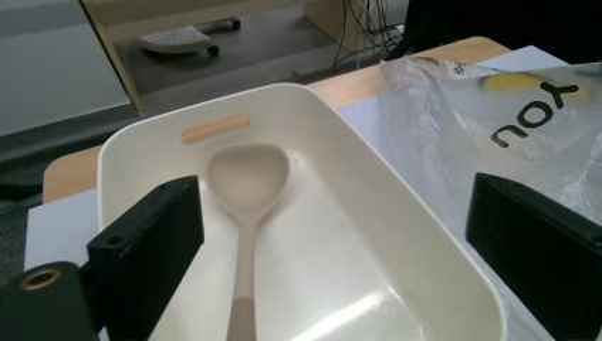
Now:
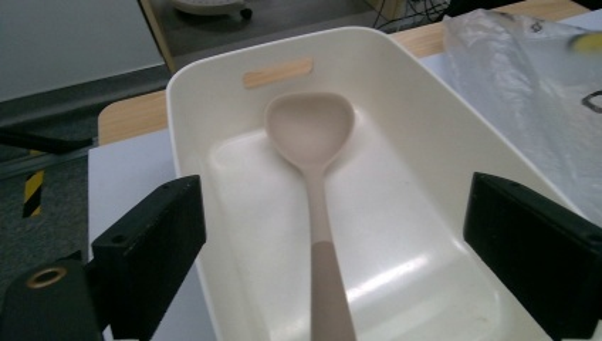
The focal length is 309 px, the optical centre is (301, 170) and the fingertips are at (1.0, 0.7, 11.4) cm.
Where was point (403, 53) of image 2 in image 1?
[327, 107]
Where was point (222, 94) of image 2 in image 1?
[160, 151]
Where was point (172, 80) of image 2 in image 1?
[105, 144]
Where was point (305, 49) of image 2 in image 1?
[241, 105]
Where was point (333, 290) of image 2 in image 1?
out of view
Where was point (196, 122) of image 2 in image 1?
[135, 179]
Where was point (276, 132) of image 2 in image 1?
[215, 184]
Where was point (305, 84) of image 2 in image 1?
[244, 136]
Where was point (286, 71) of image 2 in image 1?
[223, 126]
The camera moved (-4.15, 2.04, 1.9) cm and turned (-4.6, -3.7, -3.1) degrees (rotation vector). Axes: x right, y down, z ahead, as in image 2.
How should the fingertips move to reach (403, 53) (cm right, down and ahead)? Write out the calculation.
Match in image 1: (327, 107)
Lens distortion: small
Without the rotation = (327, 107) rotated by (4.6, 3.7, 3.1) degrees = (352, 82)
Parallax in x = 352 - 403 = -51 px
Pixels from centre = 352 - 301 = 51 px
Depth = (focal length * move right - pixels from centre * move ahead) / parallax = (309 * (-4.15) - 51 * 1.9) / (-51) = (-1282.35 - 96.9) / (-51) = -1379.25 / (-51) = 27.0 cm
Right of the camera ≈ 9.1 cm
Down from the camera ≈ -10.4 cm
Offset = (right, down, depth) - fingertips = (9.1, -10.4, 27.0) - (1.0, 0.7, 11.4) = (8.1, -11.1, 15.6) cm
If I closed now, would that point be between the fingertips? no
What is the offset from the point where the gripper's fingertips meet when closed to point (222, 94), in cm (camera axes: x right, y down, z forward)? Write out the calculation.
Match in image 1: (160, 151)
Lens distortion: small
Without the rotation = (160, 151) rotated by (4.6, 3.7, 3.1) degrees = (184, 120)
Parallax in x = 184 - 222 = -38 px
Pixels from centre = 184 - 301 = -117 px
Depth = (focal length * move right - pixels from centre * move ahead) / parallax = (309 * (-4.15) - (-117) * 1.9) / (-38) = (-1282.35 - (-222.3)) / (-38) = -1060.05 / (-38) = 27.9 cm
Right of the camera = (x - centre x) * depth / focal length = (222 - 301) * 27.9 / 309 = -7.1 cm
Down from the camera = (y - centre y) * depth / focal length = (94 - 170) * 27.9 / 309 = -6.9 cm
Offset = (right, down, depth) - fingertips = (-7.1, -6.9, 27.9) - (1.0, 0.7, 11.4) = (-8.1, -7.6, 16.5) cm
If I closed now, would that point be between the fingertips? no
